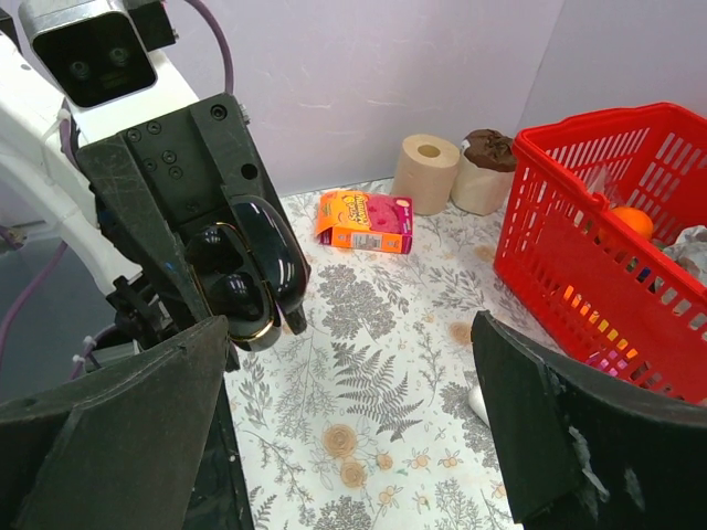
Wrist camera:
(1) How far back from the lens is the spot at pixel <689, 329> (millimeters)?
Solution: 426 mm
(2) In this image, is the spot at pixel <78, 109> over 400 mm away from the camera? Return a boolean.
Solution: false
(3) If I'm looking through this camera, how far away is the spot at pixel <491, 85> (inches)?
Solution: 34 in
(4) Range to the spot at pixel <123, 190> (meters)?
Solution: 0.19 m
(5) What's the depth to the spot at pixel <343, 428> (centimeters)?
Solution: 52 cm
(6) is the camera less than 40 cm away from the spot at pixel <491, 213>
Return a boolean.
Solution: false
